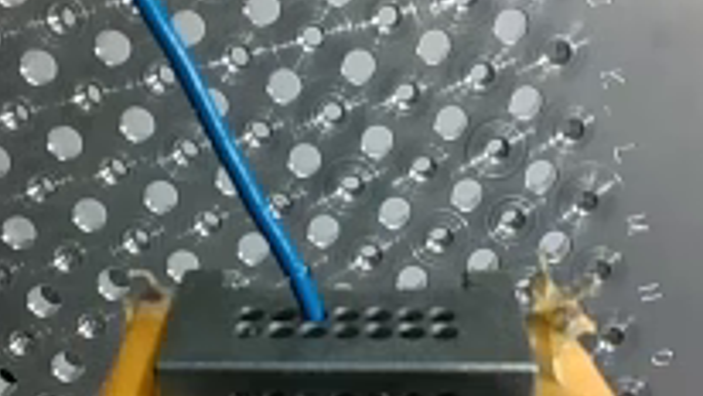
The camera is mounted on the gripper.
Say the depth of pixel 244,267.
approx. 280 millimetres
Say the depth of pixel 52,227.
approx. 276 millimetres
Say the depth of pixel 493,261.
approx. 279 millimetres
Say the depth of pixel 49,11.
approx. 263 millimetres
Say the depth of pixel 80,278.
approx. 280 millimetres
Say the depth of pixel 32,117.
approx. 269 millimetres
